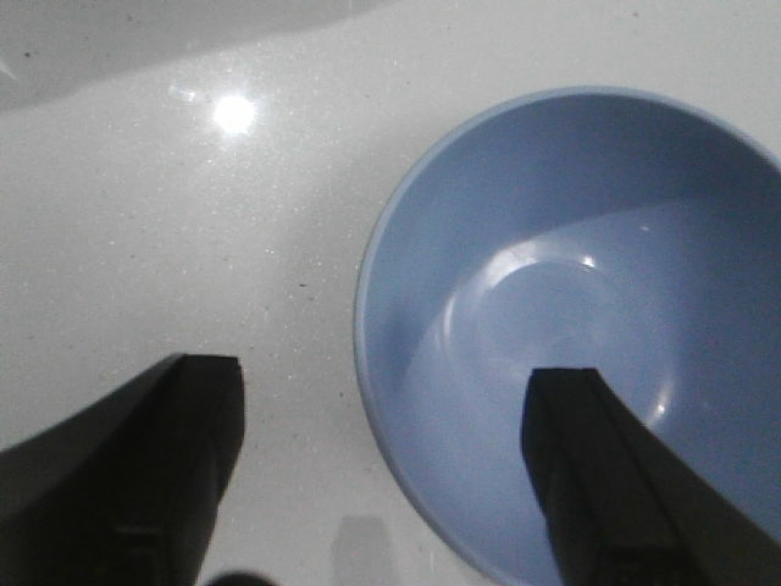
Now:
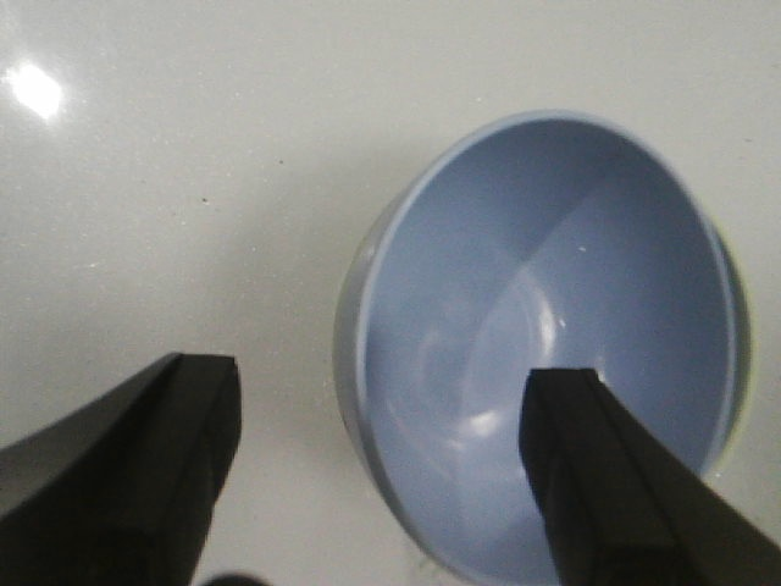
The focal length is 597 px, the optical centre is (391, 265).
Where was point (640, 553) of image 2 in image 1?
on the gripper
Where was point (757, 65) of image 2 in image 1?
out of view
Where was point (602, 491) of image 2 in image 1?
on the gripper
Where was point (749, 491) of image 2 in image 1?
out of view
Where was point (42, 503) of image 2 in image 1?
on the gripper
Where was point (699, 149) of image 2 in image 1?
out of view
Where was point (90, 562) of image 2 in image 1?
on the gripper
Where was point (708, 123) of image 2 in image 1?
out of view
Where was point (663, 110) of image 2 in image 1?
out of view
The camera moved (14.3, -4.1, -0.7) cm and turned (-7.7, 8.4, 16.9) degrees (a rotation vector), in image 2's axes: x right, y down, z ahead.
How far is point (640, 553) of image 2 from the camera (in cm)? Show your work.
Same point in image 1: it moves with the camera, so can't triangulate
Estimated depth ≈ 7.1 cm
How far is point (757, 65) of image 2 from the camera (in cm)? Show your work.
Same point in image 1: out of view, so can't triangulate
Estimated depth ≈ 26.8 cm
